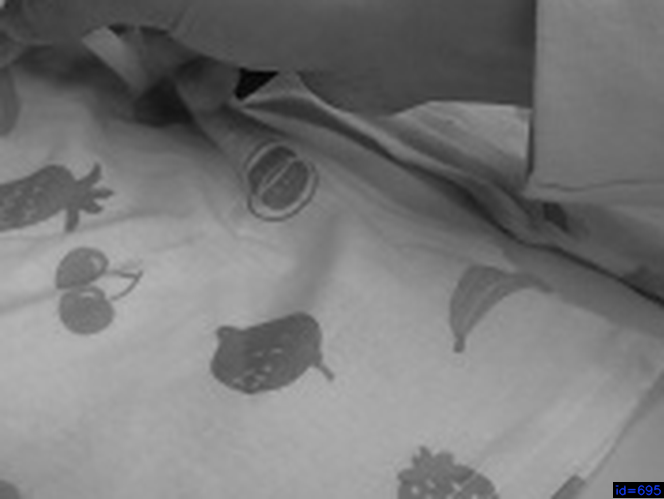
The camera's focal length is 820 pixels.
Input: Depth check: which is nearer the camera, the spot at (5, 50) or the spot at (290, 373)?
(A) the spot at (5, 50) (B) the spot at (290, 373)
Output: B
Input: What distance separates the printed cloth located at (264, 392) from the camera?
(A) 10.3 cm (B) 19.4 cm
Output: B
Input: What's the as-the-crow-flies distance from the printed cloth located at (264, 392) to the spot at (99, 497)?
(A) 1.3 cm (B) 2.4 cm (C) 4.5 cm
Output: C
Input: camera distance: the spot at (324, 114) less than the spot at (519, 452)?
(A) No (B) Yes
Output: A
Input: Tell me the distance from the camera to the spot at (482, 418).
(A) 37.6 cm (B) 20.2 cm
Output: B
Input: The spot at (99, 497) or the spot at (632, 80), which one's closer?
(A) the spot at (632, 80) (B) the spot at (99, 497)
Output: B
